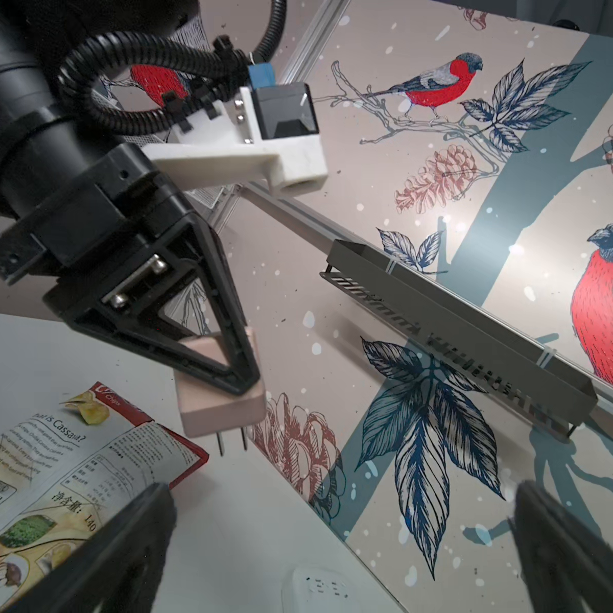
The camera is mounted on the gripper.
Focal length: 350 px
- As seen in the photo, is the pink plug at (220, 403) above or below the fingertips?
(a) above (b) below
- a
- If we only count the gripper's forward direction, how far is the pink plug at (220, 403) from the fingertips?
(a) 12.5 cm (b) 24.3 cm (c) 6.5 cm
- c
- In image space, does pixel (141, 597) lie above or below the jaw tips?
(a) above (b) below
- b
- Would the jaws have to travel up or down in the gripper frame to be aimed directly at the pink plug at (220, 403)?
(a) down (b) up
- a
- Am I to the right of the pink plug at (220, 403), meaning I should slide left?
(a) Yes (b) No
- a
